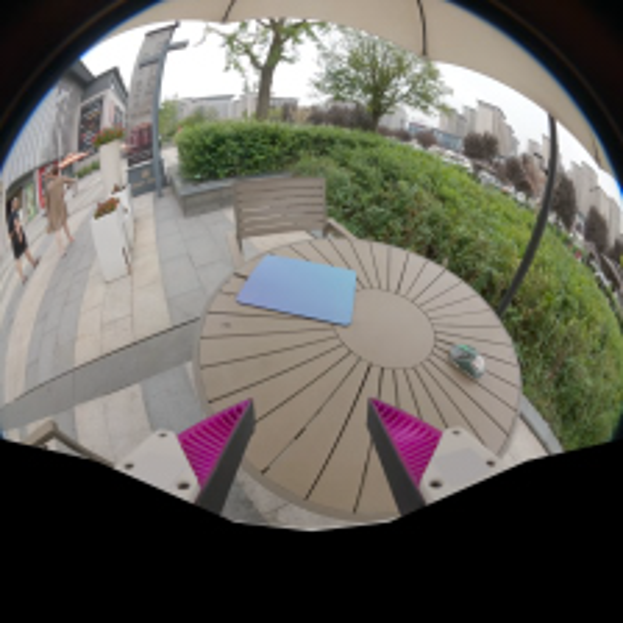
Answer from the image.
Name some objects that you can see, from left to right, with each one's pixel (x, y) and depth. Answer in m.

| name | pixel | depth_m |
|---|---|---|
| white planter | [126, 201] | 1.915 |
| wooden slatted chair | [265, 207] | 1.098 |
| blue rectangular mat | [310, 290] | 0.583 |

